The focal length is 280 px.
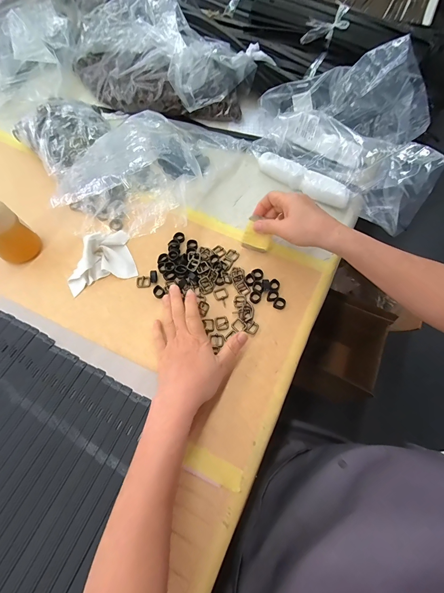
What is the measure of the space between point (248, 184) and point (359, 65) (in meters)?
0.319

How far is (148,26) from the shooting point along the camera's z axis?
1.854ft

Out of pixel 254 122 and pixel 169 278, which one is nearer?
pixel 169 278

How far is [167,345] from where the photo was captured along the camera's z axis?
0.395m

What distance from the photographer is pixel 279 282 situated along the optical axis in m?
0.474

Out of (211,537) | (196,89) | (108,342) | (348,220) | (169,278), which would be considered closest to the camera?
(211,537)

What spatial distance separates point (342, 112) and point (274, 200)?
1.180 ft

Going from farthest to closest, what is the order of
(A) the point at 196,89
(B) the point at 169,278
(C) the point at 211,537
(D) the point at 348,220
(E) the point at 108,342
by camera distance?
(A) the point at 196,89 → (D) the point at 348,220 → (B) the point at 169,278 → (E) the point at 108,342 → (C) the point at 211,537

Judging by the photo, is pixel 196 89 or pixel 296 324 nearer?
pixel 296 324

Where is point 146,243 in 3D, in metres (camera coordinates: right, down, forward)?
(-0.136, -0.095, 0.510)

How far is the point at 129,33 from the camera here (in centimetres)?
64.5

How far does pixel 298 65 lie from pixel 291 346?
686 millimetres

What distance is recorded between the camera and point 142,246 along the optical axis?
508 millimetres

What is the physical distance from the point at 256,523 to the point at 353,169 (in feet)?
2.062

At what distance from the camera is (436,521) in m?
0.194

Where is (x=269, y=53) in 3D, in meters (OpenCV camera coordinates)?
(0.115, -0.586, 0.683)

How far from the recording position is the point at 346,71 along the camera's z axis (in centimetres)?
58.4

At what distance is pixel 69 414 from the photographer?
369 millimetres

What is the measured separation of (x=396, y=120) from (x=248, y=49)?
367 mm

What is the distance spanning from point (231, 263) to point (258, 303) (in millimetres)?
89

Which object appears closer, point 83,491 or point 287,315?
point 83,491

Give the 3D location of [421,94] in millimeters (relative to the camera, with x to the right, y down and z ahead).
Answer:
(405, -409, 573)

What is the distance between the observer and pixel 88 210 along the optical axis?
525mm
